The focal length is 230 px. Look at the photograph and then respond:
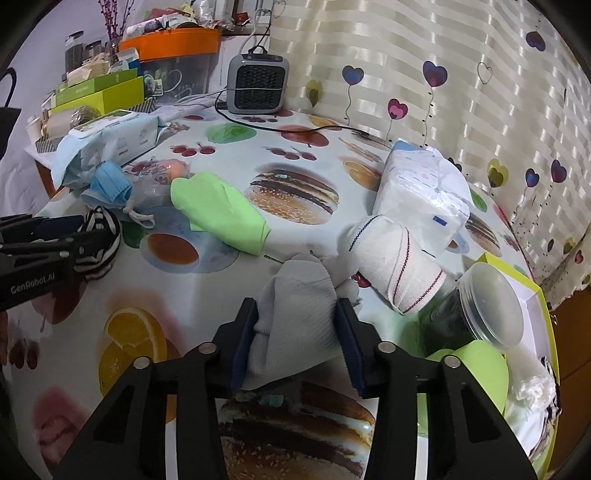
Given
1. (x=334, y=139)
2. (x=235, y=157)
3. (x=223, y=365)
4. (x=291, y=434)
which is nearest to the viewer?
(x=223, y=365)

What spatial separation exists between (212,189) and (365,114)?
16.26 inches

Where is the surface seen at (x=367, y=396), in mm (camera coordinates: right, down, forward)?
(25, 51, 64)

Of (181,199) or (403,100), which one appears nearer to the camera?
(181,199)

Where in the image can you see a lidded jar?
(488, 307)

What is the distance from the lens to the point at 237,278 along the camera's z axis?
15.2 cm

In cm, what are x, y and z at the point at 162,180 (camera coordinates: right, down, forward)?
(-10.9, -5.5, 15.9)

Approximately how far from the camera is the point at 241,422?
92 millimetres

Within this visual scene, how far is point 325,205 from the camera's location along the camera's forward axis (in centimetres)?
22.2

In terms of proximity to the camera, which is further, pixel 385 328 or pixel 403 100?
pixel 403 100

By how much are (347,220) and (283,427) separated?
18.0cm

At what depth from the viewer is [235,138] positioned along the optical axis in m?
0.303

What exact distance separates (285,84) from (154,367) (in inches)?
18.68

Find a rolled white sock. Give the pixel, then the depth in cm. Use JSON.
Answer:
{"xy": [395, 259], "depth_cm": 13.7}

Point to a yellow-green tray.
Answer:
[536, 292]

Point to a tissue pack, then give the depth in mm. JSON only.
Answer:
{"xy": [417, 188], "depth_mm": 171}

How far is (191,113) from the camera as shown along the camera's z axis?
0.374m

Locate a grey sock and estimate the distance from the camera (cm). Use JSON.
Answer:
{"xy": [296, 307], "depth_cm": 10.4}

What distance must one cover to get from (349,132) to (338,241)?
332 millimetres

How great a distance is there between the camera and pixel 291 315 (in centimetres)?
10.2

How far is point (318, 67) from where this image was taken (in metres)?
0.387

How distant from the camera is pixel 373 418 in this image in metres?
0.102
